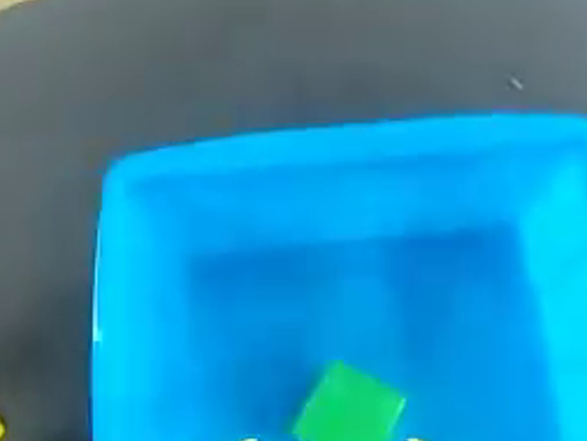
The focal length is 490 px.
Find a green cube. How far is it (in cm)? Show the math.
Pixel: (351, 411)
Endpoints: (312, 396), (390, 435)
Span in pixels = √((390 − 312)² + (435 − 396)²) = 87 px
True span ≈ 2.9 cm
Distance from the camera = focal length × true span ÷ span in pixels = 490 × 2.9 ÷ 87 = 16.3 cm
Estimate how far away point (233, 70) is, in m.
0.245
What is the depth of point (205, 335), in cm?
19.3
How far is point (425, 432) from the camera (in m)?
0.184
